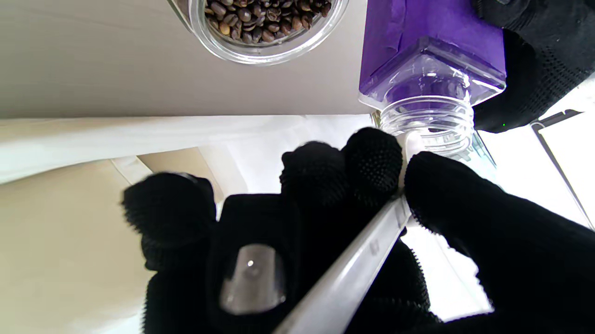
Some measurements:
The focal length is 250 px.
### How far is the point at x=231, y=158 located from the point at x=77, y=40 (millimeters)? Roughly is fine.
271 mm

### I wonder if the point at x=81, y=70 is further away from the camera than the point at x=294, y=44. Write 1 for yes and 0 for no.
1

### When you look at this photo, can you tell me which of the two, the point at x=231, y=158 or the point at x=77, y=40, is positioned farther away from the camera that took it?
The point at x=231, y=158

